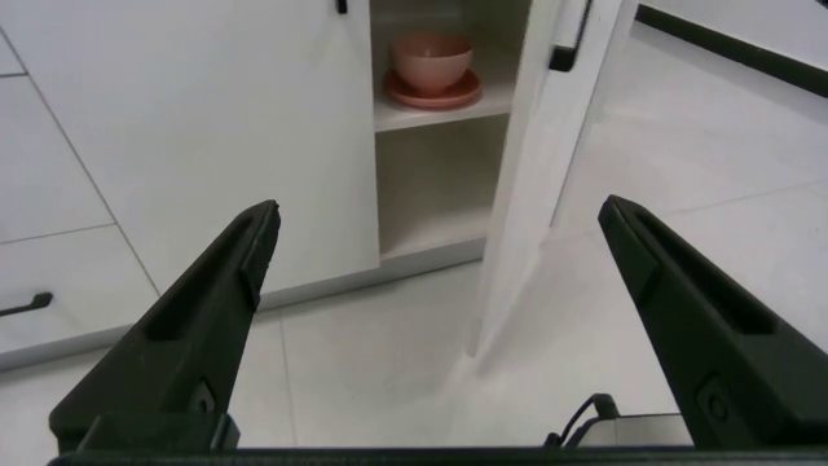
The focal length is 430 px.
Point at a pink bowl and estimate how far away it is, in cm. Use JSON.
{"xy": [427, 65], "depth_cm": 65.5}
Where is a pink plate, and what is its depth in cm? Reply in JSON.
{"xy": [461, 95], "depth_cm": 68.8}
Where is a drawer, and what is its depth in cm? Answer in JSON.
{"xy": [49, 199], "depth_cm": 54.4}
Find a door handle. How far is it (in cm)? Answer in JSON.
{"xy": [42, 299], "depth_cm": 62.3}
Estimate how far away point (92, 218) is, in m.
0.575
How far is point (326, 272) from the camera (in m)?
0.753
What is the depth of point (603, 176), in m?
1.178
